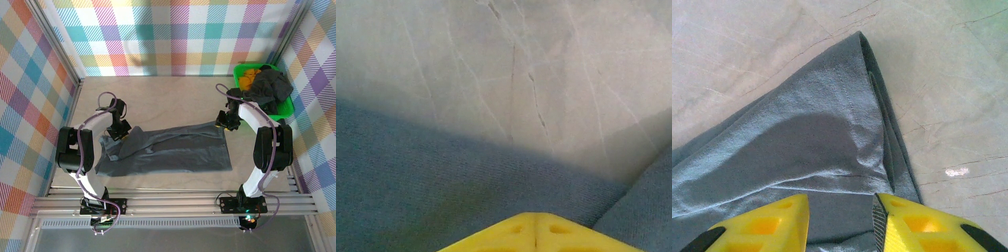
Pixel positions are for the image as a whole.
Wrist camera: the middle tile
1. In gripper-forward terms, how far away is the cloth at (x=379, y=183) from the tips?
About 0.3 inches, forward only.
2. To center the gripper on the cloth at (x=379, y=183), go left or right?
Pretty sure it's left.
